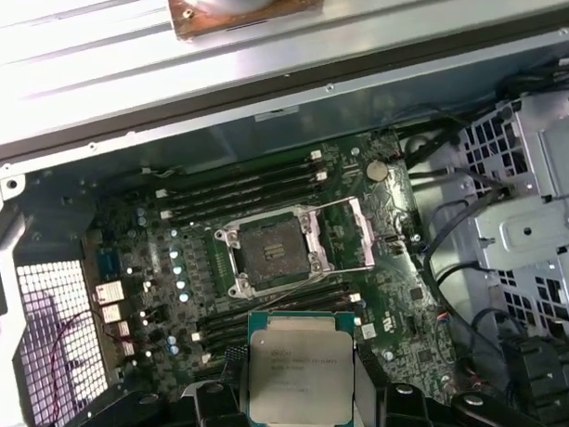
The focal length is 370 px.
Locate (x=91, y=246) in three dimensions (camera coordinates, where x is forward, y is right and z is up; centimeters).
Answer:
(33.0, -17.5, -3.0)

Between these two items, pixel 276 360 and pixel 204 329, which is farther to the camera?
pixel 204 329

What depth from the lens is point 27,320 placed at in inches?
8.39

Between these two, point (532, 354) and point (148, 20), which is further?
point (148, 20)

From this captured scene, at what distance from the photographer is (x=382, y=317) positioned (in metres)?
0.35

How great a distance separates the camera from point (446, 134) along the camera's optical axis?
0.36 m

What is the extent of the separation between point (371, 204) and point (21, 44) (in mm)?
400

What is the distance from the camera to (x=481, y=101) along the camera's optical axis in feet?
1.13

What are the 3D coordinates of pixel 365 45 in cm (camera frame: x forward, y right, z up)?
(38.4, 8.4, 17.5)

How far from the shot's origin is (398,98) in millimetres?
273

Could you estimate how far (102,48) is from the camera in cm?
38.3

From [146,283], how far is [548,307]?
34.4cm

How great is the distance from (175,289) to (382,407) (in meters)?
0.28

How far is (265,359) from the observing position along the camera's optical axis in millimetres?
151

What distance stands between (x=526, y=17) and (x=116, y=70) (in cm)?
36.0

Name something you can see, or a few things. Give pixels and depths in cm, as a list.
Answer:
- bare socket (267, 251): 34.8 cm

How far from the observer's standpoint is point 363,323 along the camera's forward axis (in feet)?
1.14

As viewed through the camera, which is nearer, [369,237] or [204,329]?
[369,237]
